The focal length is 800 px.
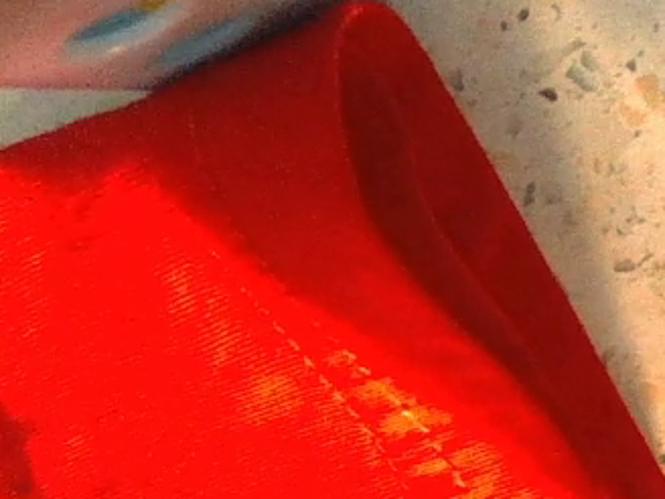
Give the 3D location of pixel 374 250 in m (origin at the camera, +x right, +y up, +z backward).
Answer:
(0.005, 0.000, -0.087)

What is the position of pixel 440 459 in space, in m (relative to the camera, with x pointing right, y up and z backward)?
(0.013, -0.024, -0.090)

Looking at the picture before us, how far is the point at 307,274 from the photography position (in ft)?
0.292

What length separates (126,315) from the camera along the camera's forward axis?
3.73 inches

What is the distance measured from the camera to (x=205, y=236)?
9.0cm

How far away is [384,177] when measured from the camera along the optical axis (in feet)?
0.287

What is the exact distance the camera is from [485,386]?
88mm

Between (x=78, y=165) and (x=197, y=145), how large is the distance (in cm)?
1.4

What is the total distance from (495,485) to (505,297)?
2.2 cm

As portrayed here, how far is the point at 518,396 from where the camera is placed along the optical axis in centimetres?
8.7

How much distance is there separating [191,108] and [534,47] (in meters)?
0.038

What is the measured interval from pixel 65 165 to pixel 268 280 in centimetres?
2.5

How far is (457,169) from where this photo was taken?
0.285 ft

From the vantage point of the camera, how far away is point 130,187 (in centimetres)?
9.0

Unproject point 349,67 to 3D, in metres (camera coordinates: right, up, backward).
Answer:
(0.002, 0.019, -0.086)

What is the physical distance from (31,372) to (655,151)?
3.01 inches

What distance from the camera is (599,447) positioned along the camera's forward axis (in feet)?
0.288
